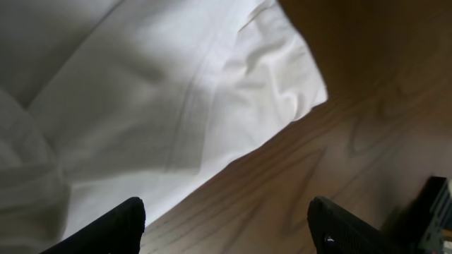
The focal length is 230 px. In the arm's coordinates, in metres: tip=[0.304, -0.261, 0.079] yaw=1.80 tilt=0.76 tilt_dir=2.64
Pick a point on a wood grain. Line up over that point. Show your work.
Wood grain: at (358, 154)
Going straight down, the gripper lands at: (177, 187)
Error right in the picture ≈ 0.265 m
Error up in the picture ≈ 0.016 m
Picture right, in the arm's axes = (cos(yaw), sin(yaw)) = (cos(1.80), sin(1.80)) = (-0.227, 0.974)
Picture up, in the arm's axes = (-sin(yaw), cos(yaw)) = (-0.974, -0.227)
Move = error right × picture right + error up × picture up = 0.265 × (-0.227, 0.974) + 0.016 × (-0.974, -0.227) = (-0.076, 0.254) m
Goal = tip + move = (0.304, -0.261) + (-0.076, 0.254) = (0.228, -0.007) m
Distance to move = √((-0.076)² + 0.254²) = 0.265 m
Lined up to begin with (within 0.02 m)? 0.265 ≥ 0.02, so no
